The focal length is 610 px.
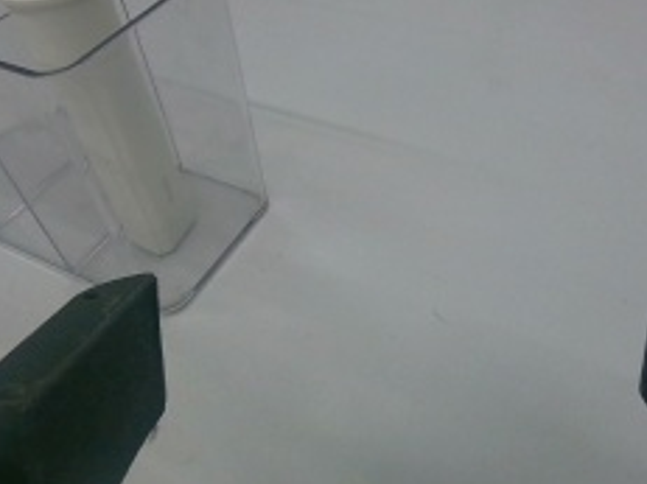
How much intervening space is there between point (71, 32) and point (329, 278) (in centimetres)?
10.0

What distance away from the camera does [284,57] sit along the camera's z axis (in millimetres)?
286

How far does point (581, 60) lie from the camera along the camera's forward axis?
25.9 centimetres

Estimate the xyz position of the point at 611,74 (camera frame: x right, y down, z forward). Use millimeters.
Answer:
(120, -70, 251)

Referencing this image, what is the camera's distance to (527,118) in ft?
0.786

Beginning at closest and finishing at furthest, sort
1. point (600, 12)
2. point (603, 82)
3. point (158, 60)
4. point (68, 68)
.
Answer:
point (68, 68) → point (158, 60) → point (603, 82) → point (600, 12)

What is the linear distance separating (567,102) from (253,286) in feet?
0.483

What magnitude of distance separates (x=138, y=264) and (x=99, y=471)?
0.104 m

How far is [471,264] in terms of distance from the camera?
195 millimetres

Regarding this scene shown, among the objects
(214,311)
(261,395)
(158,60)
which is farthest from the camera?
(214,311)

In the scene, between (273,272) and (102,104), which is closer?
(102,104)

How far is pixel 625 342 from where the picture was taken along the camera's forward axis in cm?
17.0

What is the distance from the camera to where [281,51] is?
290 millimetres

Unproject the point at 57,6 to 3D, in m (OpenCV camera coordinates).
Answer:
(-0.060, -0.054, 0.143)

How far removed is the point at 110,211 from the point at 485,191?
127 mm

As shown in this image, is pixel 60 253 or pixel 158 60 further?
pixel 60 253

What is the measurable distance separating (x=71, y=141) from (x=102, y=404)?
0.082m

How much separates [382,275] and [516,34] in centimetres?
15.0

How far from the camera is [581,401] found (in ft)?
0.523

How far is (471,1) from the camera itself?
0.991 feet

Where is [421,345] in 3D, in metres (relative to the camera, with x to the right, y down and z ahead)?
(0.029, 0.031, 0.176)

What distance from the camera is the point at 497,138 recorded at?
23.5 cm

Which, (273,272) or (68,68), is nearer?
(68,68)
